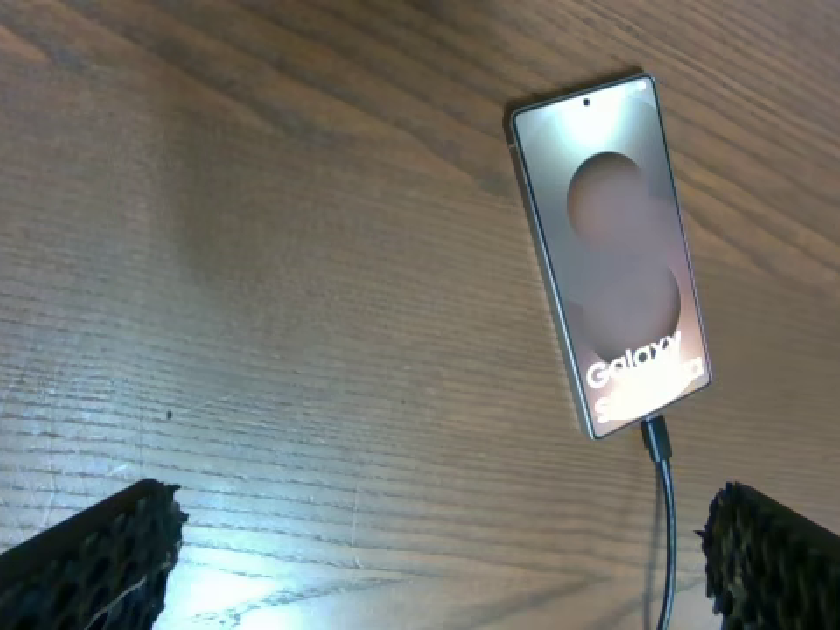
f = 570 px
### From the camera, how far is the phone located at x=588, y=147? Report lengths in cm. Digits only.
25.5

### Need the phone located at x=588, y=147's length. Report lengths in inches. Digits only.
6.3

